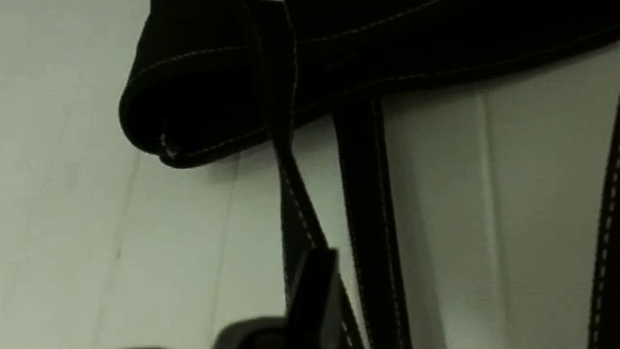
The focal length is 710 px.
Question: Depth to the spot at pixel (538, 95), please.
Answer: about 38.7cm

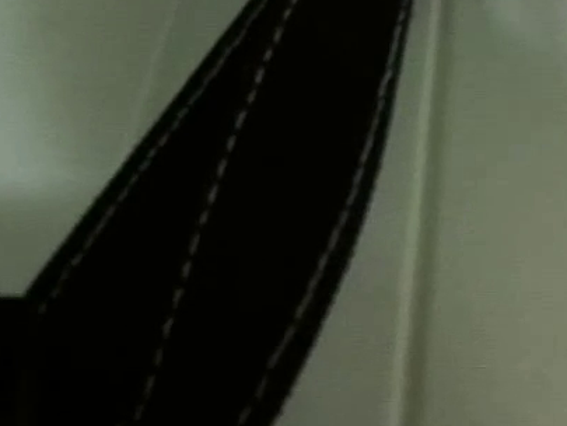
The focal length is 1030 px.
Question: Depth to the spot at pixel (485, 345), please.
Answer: about 28.0cm

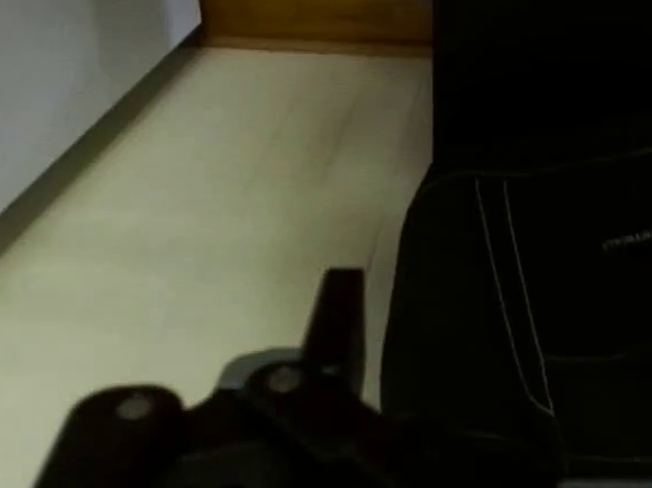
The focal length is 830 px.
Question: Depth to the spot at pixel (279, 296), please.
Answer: about 83.4cm

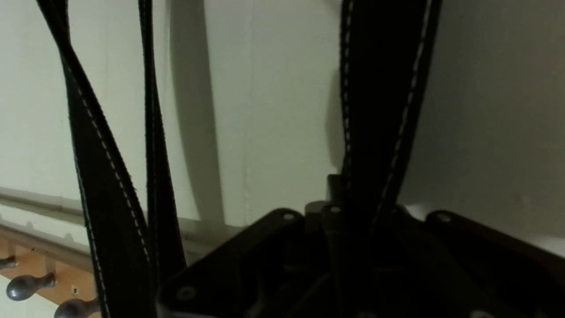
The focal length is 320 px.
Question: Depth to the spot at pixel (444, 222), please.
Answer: about 11.7cm

